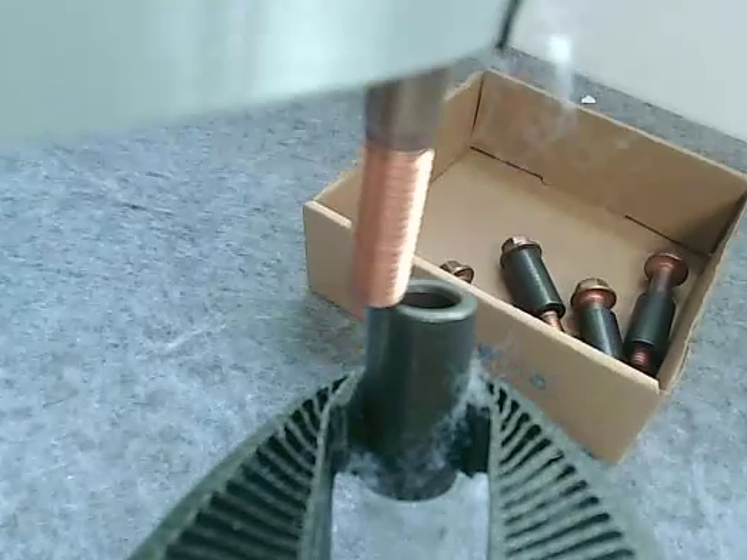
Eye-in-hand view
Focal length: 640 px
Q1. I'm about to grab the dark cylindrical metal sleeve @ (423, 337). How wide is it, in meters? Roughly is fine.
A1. roughly 0.02 m

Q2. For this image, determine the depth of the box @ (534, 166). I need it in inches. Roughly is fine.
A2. roughly 15 in

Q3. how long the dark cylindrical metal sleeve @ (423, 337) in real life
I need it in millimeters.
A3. roughly 39 mm

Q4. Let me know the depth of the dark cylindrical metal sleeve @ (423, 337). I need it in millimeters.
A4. roughly 105 mm

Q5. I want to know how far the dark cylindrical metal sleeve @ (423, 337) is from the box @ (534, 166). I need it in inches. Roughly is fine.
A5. roughly 11 in

